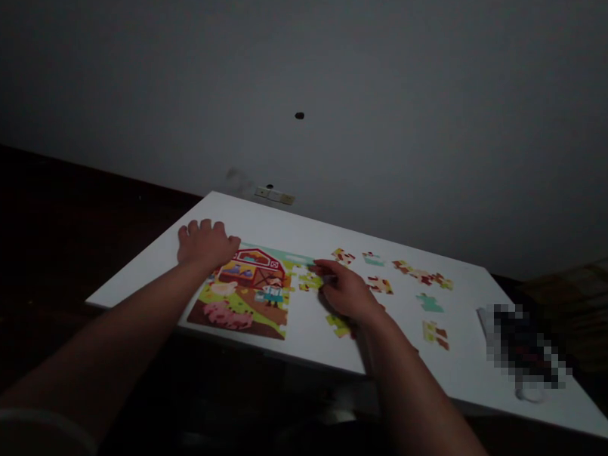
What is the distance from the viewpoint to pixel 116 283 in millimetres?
357

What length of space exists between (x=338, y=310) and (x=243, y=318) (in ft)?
0.534

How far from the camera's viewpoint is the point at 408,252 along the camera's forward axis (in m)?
0.741

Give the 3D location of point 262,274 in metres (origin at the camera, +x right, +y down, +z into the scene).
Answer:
(-0.085, 0.122, 0.472)

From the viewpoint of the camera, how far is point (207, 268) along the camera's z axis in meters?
0.394

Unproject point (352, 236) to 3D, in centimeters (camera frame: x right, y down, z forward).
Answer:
(14.0, 3.0, 72.0)

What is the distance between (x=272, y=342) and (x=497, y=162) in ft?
5.648

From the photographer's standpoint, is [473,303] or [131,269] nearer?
[131,269]

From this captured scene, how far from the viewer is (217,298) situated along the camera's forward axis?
402mm

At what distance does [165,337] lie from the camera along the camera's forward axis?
0.917 ft

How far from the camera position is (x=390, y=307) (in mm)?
524

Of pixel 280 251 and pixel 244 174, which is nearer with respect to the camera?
pixel 280 251

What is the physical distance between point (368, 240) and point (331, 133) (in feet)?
2.773

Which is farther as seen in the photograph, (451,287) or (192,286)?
(451,287)

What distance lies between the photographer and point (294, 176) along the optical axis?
134.0 centimetres

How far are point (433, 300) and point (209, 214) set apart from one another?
59.2 centimetres

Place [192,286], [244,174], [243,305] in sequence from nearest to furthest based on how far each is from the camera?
1. [192,286]
2. [243,305]
3. [244,174]

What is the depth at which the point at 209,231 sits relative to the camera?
1.506ft

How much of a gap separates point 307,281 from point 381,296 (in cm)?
17.2

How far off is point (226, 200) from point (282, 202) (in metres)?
0.853

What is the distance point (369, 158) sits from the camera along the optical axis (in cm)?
134.3

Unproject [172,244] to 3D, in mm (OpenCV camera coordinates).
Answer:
(-263, 44, 443)

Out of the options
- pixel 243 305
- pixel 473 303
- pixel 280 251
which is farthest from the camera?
pixel 473 303
